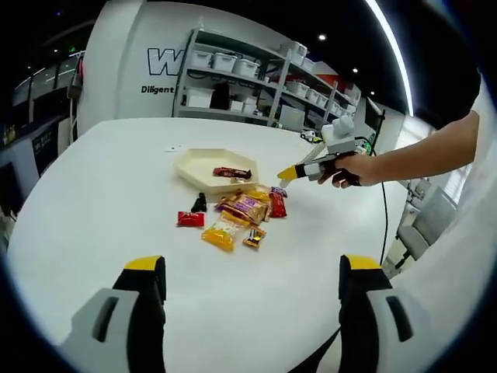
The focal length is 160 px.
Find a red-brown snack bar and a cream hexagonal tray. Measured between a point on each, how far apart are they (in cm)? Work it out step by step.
Red-brown snack bar: at (231, 172), depth ≈ 40.4 cm
Cream hexagonal tray: at (194, 165), depth ≈ 41.9 cm
Difference in the image plane ≈ 10.6 cm
Depth difference = 41.9 - 40.4 = 1.5 cm
Total distance = sqrt(difference in the image plane^2 + depth difference^2) = sqrt(10.6^2 + 1.5^2) = 10.7 cm
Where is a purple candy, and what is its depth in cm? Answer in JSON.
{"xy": [279, 190], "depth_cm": 40.6}
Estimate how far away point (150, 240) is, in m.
0.200
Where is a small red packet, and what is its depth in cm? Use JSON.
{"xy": [190, 219], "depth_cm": 25.0}
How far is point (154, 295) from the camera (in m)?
0.061
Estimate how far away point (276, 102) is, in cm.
228.0
